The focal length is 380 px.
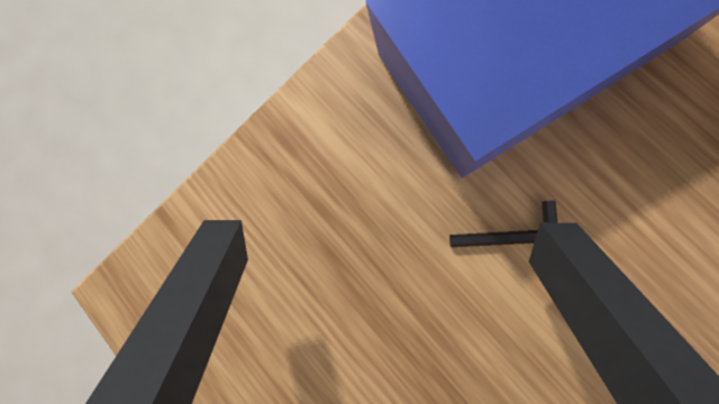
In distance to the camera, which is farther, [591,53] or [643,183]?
[643,183]

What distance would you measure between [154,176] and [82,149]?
256 millimetres

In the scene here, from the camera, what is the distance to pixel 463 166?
4.36 inches

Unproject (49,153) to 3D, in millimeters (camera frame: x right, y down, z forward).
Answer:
(-932, -147, 1132)

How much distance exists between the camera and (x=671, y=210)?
0.374 ft

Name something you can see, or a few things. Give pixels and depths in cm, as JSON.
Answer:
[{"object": "hex key", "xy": [504, 236], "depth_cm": 11.8}, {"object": "block", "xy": [517, 61], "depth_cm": 9.3}]

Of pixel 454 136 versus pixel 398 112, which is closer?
pixel 454 136

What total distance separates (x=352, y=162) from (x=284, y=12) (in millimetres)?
1062

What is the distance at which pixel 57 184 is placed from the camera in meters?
1.12

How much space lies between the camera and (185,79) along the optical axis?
107.5 cm

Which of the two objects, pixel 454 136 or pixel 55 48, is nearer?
pixel 454 136

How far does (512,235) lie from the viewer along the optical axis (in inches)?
4.62

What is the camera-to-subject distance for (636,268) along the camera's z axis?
0.375 ft

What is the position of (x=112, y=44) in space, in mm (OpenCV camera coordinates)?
(-737, -472, 1124)

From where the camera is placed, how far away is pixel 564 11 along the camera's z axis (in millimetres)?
92

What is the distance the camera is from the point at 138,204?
1.07 m

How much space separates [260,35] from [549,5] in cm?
109.0

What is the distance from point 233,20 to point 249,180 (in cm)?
110.3
